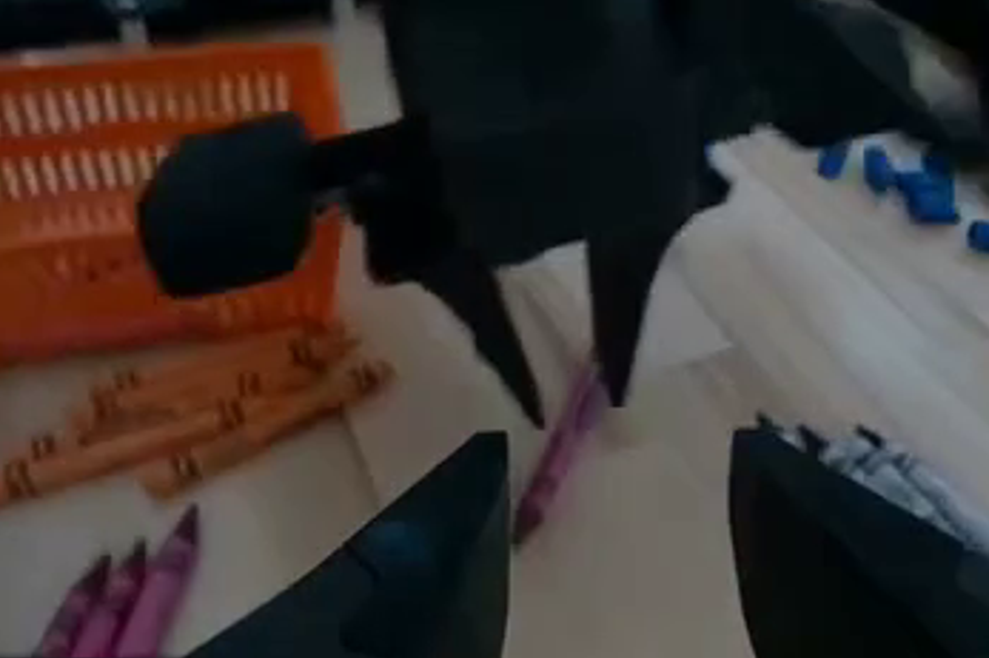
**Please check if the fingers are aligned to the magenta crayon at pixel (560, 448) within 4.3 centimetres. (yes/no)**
no

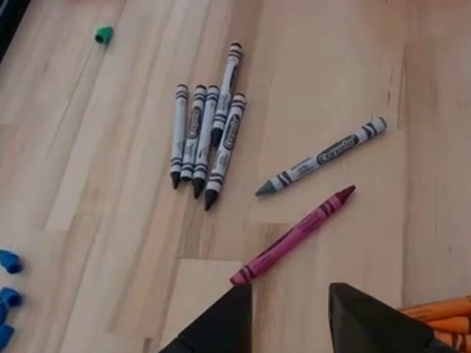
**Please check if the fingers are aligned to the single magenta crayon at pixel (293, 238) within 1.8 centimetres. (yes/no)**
no

